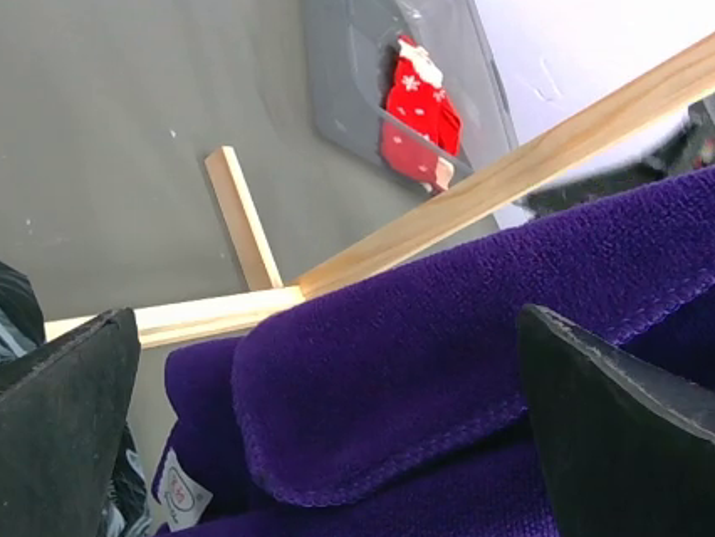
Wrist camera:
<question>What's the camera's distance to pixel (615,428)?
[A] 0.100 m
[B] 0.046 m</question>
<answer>[A]</answer>
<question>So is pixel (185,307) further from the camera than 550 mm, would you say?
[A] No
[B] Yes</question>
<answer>[A]</answer>
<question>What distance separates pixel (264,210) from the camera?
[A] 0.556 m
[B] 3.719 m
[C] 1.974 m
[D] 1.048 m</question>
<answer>[A]</answer>
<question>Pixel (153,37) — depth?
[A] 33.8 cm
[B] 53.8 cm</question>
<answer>[B]</answer>
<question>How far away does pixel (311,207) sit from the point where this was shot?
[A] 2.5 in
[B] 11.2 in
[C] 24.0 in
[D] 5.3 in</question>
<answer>[C]</answer>
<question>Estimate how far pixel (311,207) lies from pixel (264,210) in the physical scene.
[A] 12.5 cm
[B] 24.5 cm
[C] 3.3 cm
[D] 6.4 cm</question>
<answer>[D]</answer>
